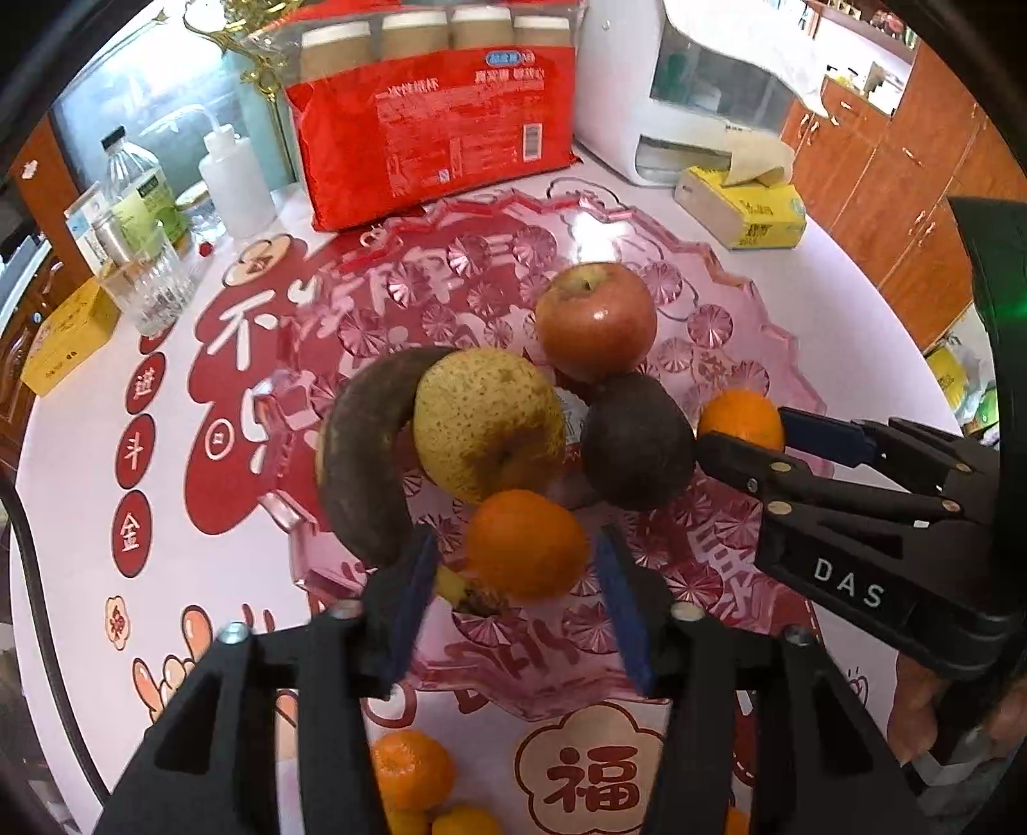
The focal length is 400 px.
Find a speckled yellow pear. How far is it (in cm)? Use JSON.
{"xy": [488, 424], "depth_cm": 14.5}
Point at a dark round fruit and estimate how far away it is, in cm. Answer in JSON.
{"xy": [638, 442], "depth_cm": 16.3}
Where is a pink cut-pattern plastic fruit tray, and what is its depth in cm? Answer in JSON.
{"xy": [737, 283], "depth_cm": 20.0}
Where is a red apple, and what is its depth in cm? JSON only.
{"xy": [597, 321], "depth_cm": 18.9}
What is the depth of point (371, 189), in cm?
27.6
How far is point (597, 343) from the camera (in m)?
0.19
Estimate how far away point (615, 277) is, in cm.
19.0
